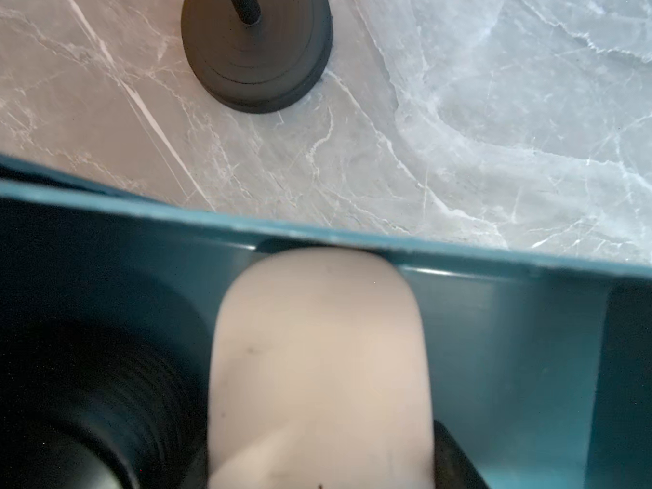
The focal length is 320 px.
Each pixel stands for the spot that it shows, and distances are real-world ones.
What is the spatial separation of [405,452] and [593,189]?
0.26 m

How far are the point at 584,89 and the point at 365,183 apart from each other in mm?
179

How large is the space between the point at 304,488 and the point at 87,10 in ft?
1.20

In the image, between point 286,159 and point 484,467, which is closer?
point 484,467

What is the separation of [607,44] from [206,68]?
30.7 centimetres

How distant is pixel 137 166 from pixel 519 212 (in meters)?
0.30

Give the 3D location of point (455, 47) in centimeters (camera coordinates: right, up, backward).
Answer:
(10.2, 14.3, -25.3)

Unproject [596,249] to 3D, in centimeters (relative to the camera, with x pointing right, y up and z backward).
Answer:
(20.5, -0.4, -23.6)

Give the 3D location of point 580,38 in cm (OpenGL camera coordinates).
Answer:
(19.6, 14.7, -24.4)

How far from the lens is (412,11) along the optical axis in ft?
0.84

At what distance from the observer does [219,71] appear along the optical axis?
254mm

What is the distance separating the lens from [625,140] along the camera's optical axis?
23.7 cm

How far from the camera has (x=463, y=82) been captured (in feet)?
0.82

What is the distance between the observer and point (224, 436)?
0.225 feet

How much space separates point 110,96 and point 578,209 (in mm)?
380

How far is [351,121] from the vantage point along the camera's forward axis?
257mm

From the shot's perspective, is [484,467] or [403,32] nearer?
[484,467]

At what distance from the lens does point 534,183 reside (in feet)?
0.79

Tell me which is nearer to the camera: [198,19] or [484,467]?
[484,467]

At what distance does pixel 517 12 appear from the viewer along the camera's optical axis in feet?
0.82

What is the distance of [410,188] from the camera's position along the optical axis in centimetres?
25.0
